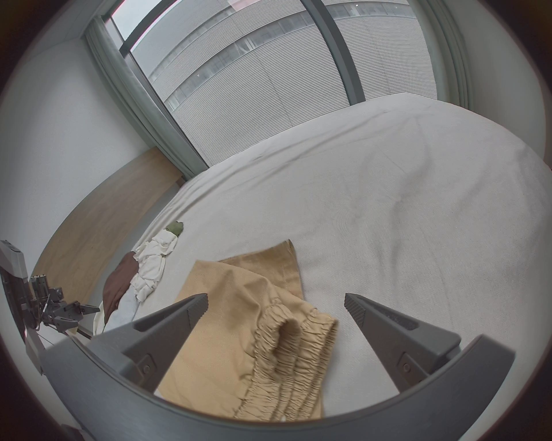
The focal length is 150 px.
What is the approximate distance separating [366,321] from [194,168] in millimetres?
1501

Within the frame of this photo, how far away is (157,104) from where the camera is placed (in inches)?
33.33

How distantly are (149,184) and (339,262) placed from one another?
4.549ft

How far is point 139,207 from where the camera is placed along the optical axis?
0.853 meters

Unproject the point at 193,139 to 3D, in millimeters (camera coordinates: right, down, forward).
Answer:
(-726, -735, 1129)

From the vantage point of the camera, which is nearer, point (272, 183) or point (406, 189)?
point (406, 189)

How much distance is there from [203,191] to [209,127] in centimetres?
76.9

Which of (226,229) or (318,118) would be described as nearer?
(226,229)

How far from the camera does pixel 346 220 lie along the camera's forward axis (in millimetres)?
202

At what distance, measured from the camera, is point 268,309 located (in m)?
0.118

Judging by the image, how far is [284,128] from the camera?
1.030 metres

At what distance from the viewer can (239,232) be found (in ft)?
1.023

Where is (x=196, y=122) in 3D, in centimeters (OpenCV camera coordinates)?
(-66.8, -83.8, 102.9)

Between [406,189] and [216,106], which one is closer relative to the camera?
[406,189]

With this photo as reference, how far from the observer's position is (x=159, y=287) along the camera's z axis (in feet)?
1.065

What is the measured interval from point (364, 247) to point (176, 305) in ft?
0.617

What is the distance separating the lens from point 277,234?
0.827 ft

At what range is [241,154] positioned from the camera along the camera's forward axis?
926 millimetres

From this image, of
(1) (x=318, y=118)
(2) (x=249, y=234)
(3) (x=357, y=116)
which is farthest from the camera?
(1) (x=318, y=118)

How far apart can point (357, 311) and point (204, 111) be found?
4.722 ft

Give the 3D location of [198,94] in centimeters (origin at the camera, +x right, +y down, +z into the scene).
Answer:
(-60.8, -100.7, 87.1)

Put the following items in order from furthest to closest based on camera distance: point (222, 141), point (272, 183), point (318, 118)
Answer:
point (222, 141), point (318, 118), point (272, 183)

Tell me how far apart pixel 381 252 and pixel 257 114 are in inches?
47.68
